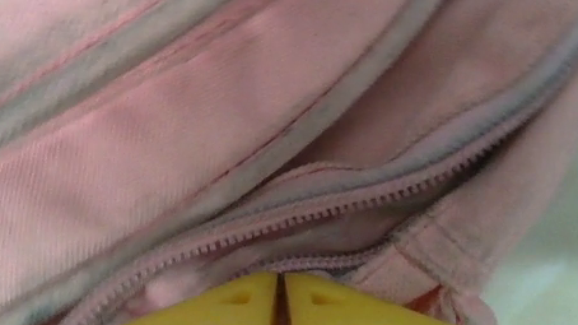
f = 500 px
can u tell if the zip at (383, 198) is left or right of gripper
Right.
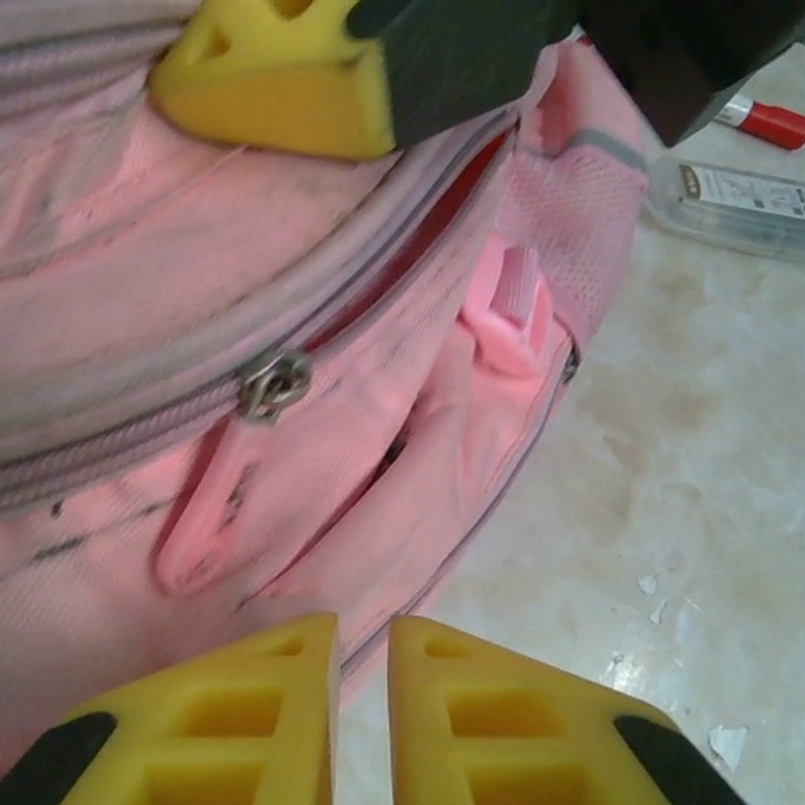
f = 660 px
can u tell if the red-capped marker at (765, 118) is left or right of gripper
Right.
